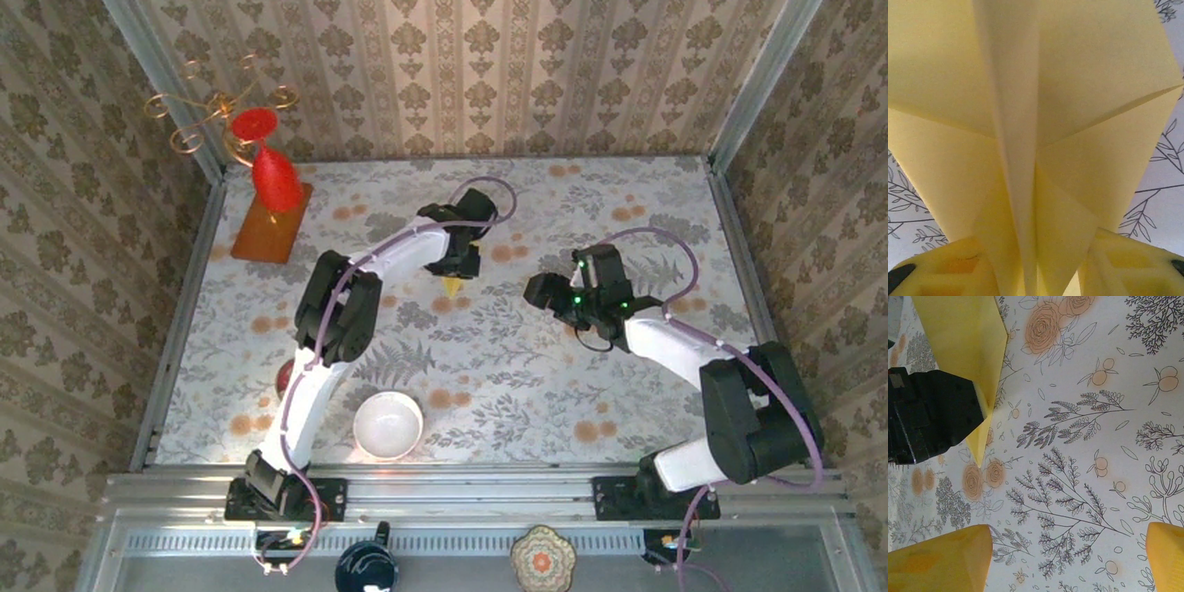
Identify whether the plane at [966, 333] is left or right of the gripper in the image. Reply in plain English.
Left for the plane at [966, 333].

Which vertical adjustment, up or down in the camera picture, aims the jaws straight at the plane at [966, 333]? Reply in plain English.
Move up in the image.

